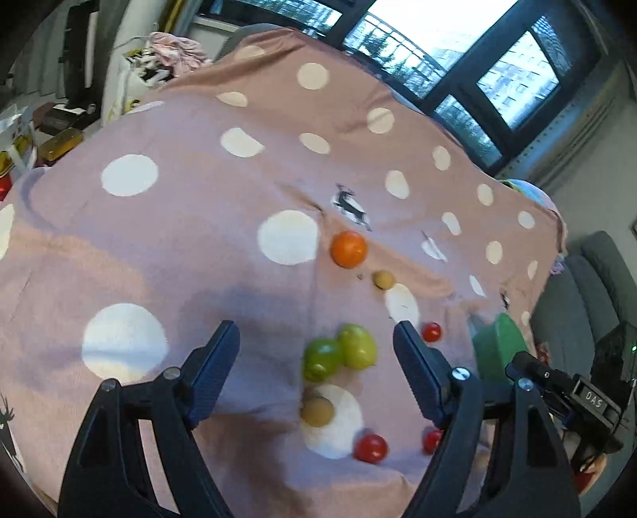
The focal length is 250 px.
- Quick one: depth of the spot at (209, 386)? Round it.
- 8 centimeters.
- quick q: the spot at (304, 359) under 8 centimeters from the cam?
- No.
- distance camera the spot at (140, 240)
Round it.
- 17 centimeters.
